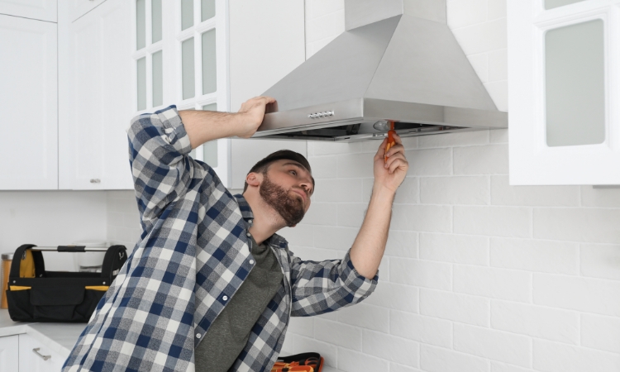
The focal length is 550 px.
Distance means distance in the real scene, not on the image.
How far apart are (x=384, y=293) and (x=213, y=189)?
2.26ft

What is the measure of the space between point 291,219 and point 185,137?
0.47m

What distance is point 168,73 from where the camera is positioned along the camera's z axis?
212 cm

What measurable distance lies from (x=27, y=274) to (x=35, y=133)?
0.73 meters

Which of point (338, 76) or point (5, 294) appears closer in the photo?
point (338, 76)

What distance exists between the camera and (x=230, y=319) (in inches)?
60.8

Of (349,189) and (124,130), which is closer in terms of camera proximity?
(349,189)

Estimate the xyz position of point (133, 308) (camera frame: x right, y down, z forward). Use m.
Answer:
(-0.44, 0.31, 1.39)

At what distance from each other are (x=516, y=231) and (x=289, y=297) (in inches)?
27.4

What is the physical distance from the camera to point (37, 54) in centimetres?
289

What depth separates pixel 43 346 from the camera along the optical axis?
8.28 feet

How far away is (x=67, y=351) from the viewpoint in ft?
7.50

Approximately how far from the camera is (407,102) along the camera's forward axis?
124 centimetres

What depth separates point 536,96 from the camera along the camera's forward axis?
106 centimetres

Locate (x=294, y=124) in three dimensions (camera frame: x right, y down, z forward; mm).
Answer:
(-37, -151, 1357)

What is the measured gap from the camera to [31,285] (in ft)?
8.77

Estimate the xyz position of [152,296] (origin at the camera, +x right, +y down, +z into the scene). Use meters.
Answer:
(-0.40, 0.28, 1.40)

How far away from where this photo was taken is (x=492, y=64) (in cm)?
155

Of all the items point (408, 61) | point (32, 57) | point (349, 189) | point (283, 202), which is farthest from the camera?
point (32, 57)

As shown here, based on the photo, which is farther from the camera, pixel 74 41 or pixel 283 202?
pixel 74 41

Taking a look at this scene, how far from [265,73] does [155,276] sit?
0.88 m

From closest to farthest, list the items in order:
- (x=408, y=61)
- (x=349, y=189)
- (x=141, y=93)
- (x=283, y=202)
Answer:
(x=408, y=61), (x=283, y=202), (x=349, y=189), (x=141, y=93)

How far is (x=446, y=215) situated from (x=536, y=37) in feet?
2.34
